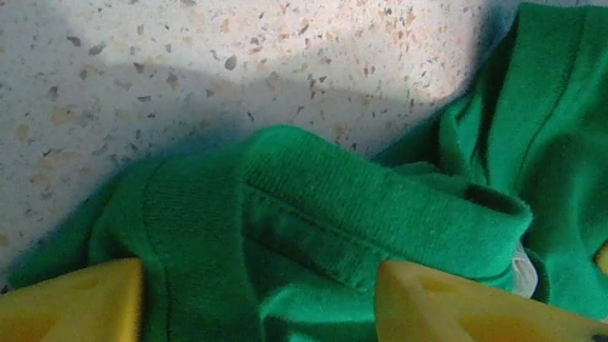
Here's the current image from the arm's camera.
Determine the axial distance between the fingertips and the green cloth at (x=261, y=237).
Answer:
~0.006 metres
